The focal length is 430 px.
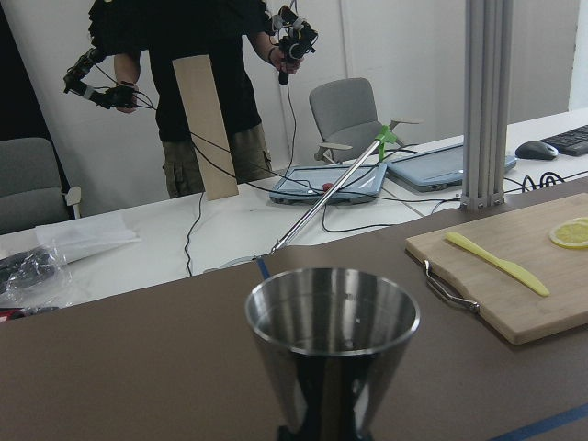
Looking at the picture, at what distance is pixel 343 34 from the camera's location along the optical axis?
2.460 meters

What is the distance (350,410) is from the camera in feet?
0.693

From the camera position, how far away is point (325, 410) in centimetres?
21.1

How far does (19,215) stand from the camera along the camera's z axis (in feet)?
6.443

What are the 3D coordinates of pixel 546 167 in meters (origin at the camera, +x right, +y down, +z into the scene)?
(0.668, -0.147, 1.133)

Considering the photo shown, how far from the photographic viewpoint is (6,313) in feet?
2.365

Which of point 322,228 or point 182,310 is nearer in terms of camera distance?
point 182,310

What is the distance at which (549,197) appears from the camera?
0.732 meters

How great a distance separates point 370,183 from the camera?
1.116 meters

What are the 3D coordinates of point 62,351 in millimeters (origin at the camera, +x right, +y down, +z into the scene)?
(-292, 162, 537)

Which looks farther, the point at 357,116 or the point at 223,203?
the point at 357,116

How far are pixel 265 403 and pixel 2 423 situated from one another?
0.915ft

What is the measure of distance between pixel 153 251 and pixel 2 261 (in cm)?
32.3

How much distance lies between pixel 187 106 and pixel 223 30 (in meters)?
0.212

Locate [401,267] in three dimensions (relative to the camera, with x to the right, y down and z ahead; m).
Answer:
(0.151, 0.063, 0.602)

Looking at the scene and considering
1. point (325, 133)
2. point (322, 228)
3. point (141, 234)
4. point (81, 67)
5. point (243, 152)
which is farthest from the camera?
point (325, 133)

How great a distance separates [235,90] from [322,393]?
1447 mm

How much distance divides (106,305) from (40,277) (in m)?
0.352

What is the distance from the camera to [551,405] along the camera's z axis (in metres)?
0.374

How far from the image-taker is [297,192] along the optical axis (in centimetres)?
112.4

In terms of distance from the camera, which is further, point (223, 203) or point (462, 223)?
point (223, 203)

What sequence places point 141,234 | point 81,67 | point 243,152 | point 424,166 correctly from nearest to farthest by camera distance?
point 141,234 < point 424,166 < point 81,67 < point 243,152

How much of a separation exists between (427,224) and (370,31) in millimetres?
2122
